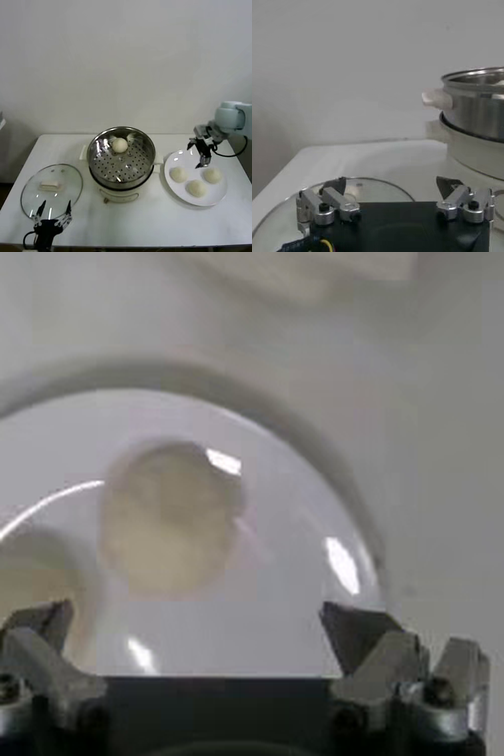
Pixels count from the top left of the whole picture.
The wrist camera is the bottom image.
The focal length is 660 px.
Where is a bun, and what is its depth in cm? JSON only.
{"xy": [169, 514], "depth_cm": 39.8}
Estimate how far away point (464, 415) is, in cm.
44.8
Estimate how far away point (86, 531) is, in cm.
39.0
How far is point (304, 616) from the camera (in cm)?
41.4
